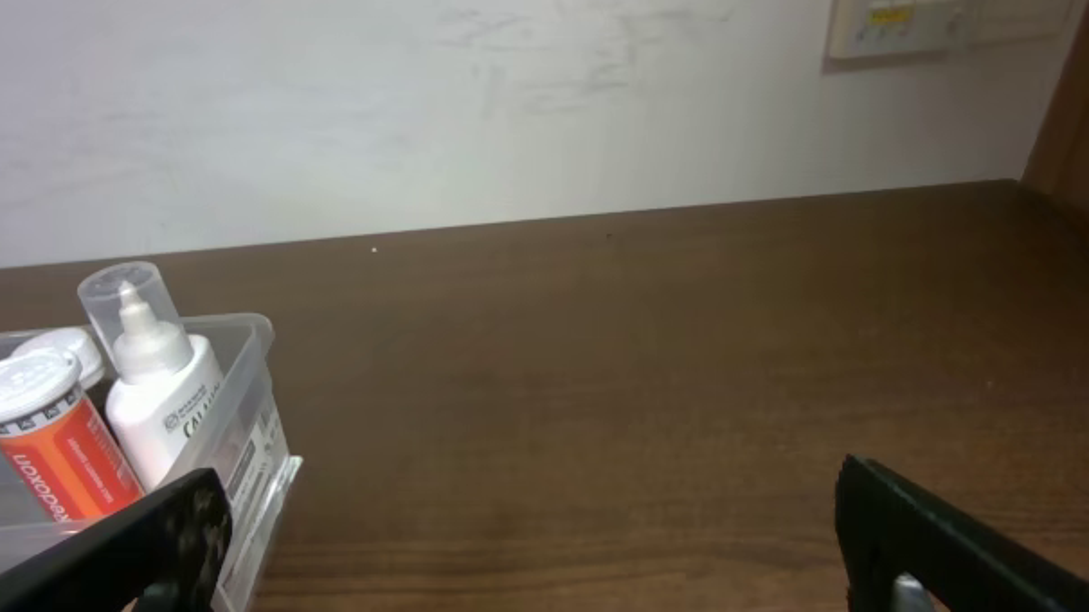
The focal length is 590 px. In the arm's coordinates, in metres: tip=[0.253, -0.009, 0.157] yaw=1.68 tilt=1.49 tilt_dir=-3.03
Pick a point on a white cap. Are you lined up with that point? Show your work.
White cap: pixel (27, 380)
Where the gripper would land if it went straight down: below the image
Offset right in the image ≈ -0.167 m
Offset up in the image ≈ 0.091 m
Image right, in the arm's axes = (cos(yaw), sin(yaw)) = (cos(1.68), sin(1.68)) = (-0.109, 0.994)
Image up, in the arm's axes = (-sin(yaw), cos(yaw)) = (-0.994, -0.109)
Move = offset right * image right + offset up * image up = -0.167 * (-0.109, 0.994) + 0.091 * (-0.994, -0.109) = (-0.072, -0.176) m
Goal = tip + move = (0.253, -0.009) + (-0.072, -0.176) = (0.181, -0.185) m
Length of the move = sqrt((-0.072)^2 + (-0.176)^2) = 0.190 m
Lined up (within 0.02 m)? 0.190 >= 0.02, so no
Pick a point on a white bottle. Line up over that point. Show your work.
White bottle: pixel (162, 395)
Where the gripper would land if it went straight down: below the image
Offset right in the image ≈ -0.152 m
Offset up in the image ≈ 0.126 m
Image right, in the arm's axes = (cos(yaw), sin(yaw)) = (cos(1.68), sin(1.68)) = (-0.109, 0.994)
Image up, in the arm's axes = (-sin(yaw), cos(yaw)) = (-0.994, -0.109)
Move = offset right * image right + offset up * image up = -0.152 * (-0.109, 0.994) + 0.126 * (-0.994, -0.109) = (-0.109, -0.165) m
Goal = tip + move = (0.253, -0.009) + (-0.109, -0.165) = (0.144, -0.174) m
Length of the move = sqrt((-0.109)^2 + (-0.165)^2) = 0.198 m
Lined up before the move (within 0.02 m)? 0.198 >= 0.02, so no
